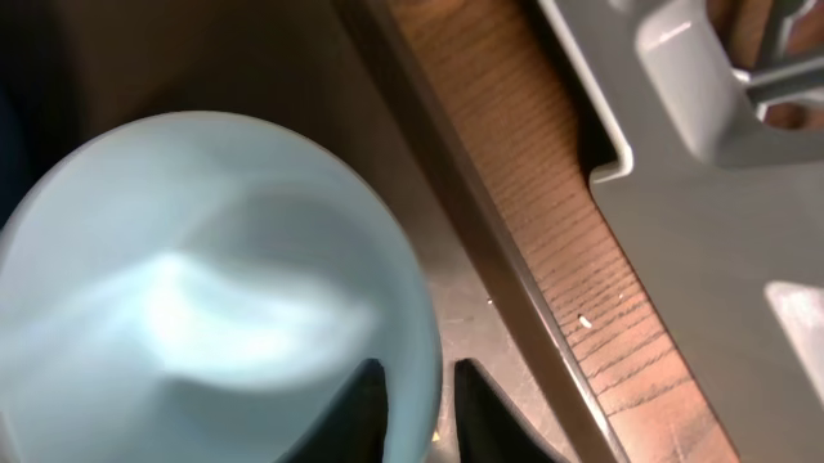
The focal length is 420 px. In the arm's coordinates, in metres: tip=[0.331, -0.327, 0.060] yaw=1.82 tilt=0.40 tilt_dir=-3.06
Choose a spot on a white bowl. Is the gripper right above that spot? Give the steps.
White bowl: at (210, 272)
Spot straight below the gripper: (400, 310)
Offset right in the image ~ -0.062 m
Offset up in the image ~ 0.018 m
Image right, in the arm's axes = (cos(yaw), sin(yaw)) = (cos(1.82), sin(1.82)) = (-0.247, 0.969)
Image up, in the arm's axes = (-sin(yaw), cos(yaw)) = (-0.969, -0.247)
Move = offset right * image right + offset up * image up = -0.062 * (-0.247, 0.969) + 0.018 * (-0.969, -0.247) = (-0.002, -0.065) m
Target = tip + move = (0.331, -0.327) + (-0.002, -0.065) = (0.329, -0.392) m
Distance to move = sqrt((-0.002)**2 + (-0.065)**2) = 0.065 m
Lined up (within 0.02 m)? 0.065 >= 0.02, so no
